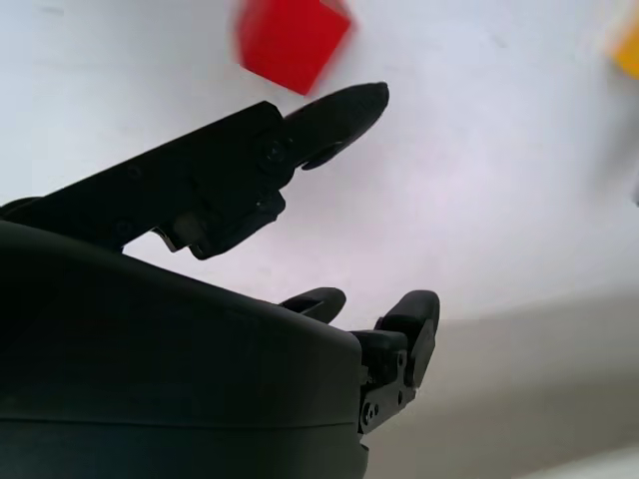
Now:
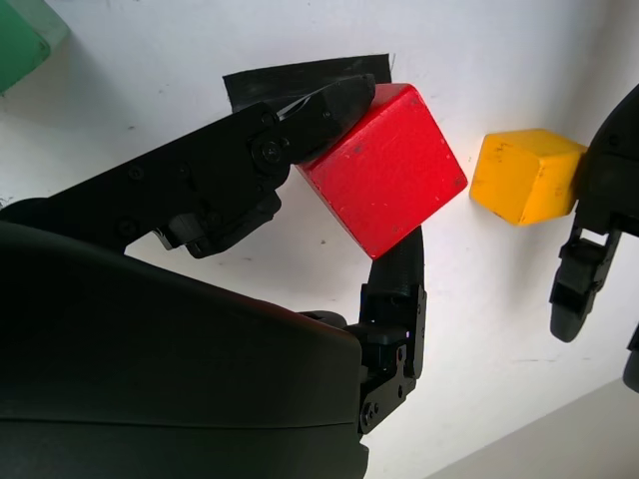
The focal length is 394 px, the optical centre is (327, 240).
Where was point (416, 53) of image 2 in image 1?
out of view
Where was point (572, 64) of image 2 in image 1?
out of view
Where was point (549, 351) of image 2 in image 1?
[598, 243]
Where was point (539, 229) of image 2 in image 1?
out of view
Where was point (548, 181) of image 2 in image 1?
out of view
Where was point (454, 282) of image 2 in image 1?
[552, 146]
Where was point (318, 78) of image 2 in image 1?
out of view
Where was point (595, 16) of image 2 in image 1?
out of view
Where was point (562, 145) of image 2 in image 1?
out of view
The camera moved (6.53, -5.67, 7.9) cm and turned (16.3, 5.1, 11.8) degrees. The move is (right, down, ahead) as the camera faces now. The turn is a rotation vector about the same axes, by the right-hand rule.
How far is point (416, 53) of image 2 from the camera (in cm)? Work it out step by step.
Match in image 1: out of view, so can't triangulate
Depth ≈ 21.0 cm
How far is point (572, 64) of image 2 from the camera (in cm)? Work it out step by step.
Match in image 1: out of view, so can't triangulate
Depth ≈ 25.9 cm
